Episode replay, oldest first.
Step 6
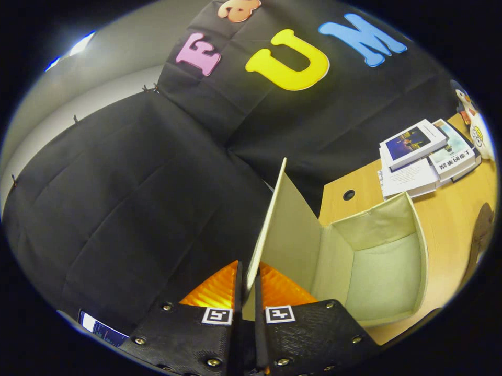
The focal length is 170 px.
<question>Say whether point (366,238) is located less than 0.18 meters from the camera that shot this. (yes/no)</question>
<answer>No</answer>
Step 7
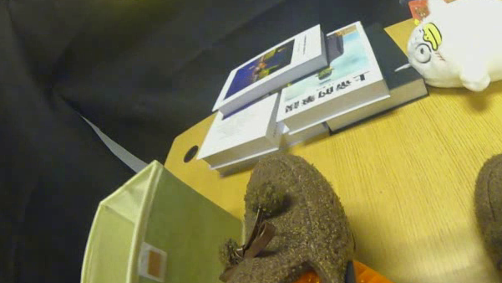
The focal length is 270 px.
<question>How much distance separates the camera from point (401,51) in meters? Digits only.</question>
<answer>0.376</answer>
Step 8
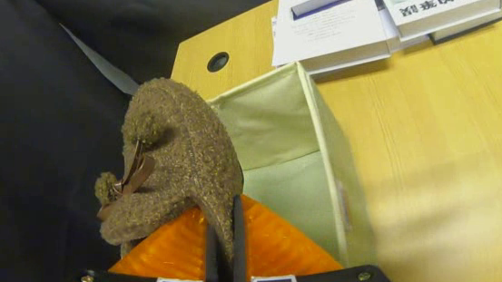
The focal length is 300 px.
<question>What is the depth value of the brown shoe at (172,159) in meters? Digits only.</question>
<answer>0.141</answer>
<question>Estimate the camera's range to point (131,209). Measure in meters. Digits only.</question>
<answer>0.133</answer>
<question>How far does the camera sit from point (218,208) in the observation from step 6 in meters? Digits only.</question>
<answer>0.805</answer>
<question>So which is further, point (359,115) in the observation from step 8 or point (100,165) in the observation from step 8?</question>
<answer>point (100,165) in the observation from step 8</answer>
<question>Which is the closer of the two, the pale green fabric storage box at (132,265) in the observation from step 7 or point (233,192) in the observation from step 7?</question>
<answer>pale green fabric storage box at (132,265) in the observation from step 7</answer>
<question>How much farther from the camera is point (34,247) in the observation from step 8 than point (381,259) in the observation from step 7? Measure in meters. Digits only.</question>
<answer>0.362</answer>
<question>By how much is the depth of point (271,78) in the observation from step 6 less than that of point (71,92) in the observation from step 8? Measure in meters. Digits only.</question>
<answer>0.151</answer>
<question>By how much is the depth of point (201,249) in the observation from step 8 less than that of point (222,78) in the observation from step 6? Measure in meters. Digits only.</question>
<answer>0.580</answer>
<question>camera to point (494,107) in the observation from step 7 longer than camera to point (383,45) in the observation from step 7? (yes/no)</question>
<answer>No</answer>
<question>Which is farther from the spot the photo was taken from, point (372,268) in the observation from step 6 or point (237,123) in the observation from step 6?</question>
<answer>point (237,123) in the observation from step 6</answer>
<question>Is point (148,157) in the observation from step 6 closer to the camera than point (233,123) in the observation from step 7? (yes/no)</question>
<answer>No</answer>
